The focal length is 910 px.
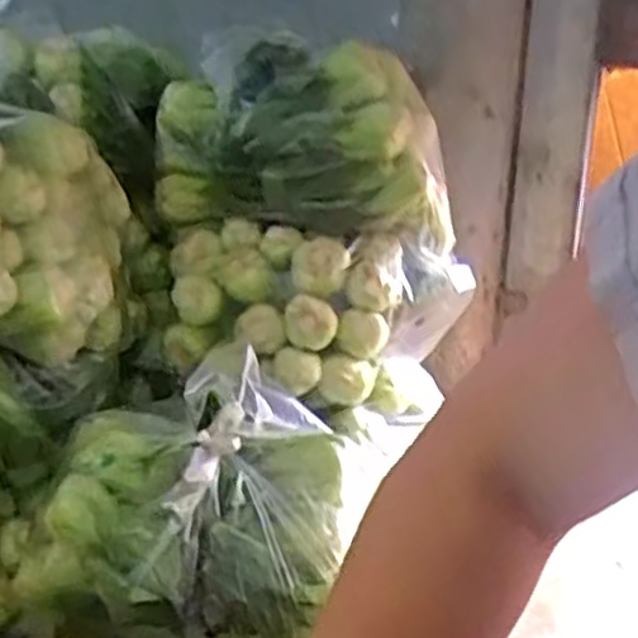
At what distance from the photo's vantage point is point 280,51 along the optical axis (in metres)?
1.072

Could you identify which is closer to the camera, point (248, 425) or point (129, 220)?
point (248, 425)

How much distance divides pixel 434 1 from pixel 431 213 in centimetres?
30.0

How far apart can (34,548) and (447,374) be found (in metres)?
0.720

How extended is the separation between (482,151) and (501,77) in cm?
10.2

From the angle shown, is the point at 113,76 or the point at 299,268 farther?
the point at 113,76

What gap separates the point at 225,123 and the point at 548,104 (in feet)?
1.530

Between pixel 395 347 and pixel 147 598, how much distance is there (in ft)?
1.521

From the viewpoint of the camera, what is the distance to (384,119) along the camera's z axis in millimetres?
1027

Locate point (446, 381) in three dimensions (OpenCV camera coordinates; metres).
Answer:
(0.194, 0.095, 1.374)

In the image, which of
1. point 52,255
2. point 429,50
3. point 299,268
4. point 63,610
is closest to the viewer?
point 63,610

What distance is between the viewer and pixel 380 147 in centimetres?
103.8

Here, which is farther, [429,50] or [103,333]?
[429,50]

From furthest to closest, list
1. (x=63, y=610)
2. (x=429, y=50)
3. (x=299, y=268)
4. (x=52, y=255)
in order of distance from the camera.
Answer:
(x=429, y=50), (x=299, y=268), (x=52, y=255), (x=63, y=610)

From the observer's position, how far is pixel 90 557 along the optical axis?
76.9cm

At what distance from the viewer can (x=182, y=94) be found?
1047mm

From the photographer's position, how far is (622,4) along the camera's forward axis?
114.3cm

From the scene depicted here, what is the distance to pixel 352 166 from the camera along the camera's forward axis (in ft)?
3.403

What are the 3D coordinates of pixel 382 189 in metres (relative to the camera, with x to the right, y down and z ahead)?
(0.075, -0.151, 1.058)

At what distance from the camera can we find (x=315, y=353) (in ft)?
3.427

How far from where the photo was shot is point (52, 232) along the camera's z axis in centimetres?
92.6

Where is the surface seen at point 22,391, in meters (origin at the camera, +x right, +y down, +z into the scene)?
(-0.298, 0.073, 0.918)

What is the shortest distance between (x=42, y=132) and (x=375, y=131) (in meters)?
0.356
